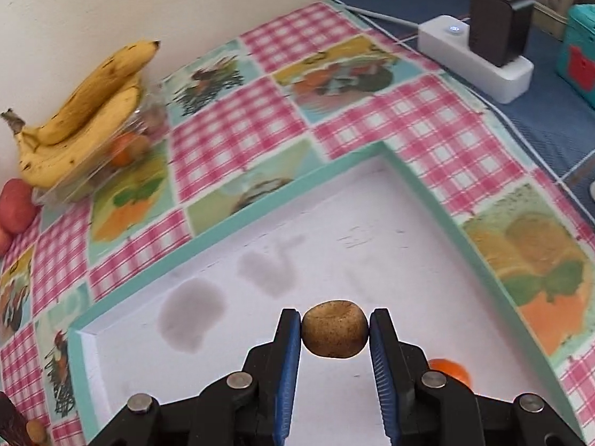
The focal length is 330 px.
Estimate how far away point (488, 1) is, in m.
0.183
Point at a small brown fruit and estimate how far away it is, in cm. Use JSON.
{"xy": [334, 329], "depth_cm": 11.6}
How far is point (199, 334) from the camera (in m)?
0.207
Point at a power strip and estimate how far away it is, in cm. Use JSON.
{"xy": [444, 37], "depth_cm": 25.7}
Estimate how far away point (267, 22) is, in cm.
37.4
